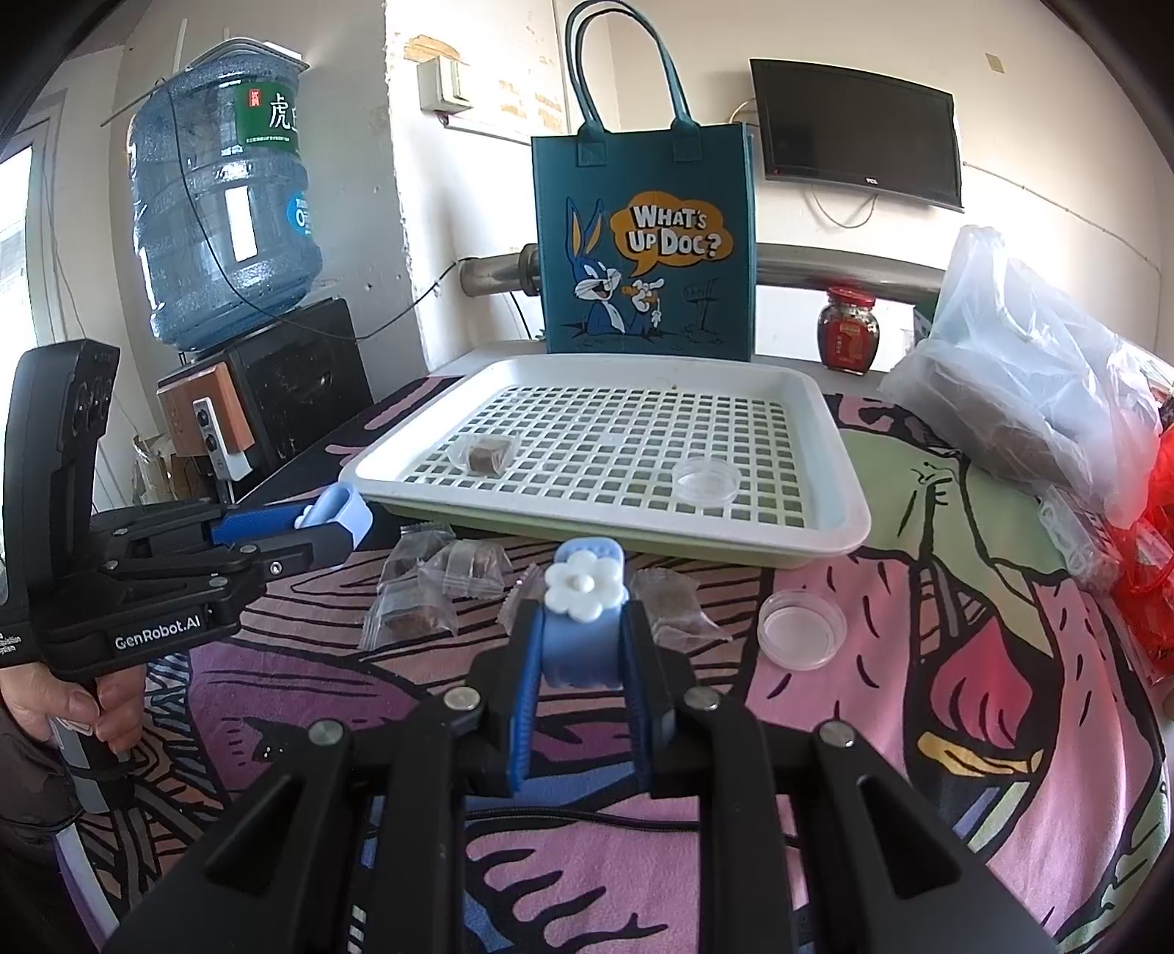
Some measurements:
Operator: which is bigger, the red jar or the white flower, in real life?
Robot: red jar
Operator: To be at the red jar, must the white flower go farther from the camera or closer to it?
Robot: farther
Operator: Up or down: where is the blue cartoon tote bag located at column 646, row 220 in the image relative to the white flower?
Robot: up
